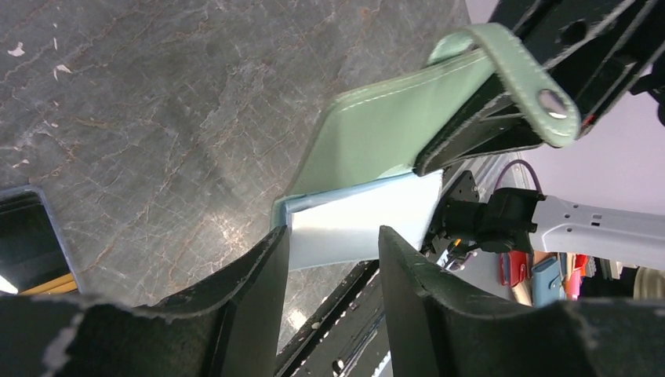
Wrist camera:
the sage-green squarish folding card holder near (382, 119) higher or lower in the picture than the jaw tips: higher
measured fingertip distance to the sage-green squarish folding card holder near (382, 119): 5.6 cm
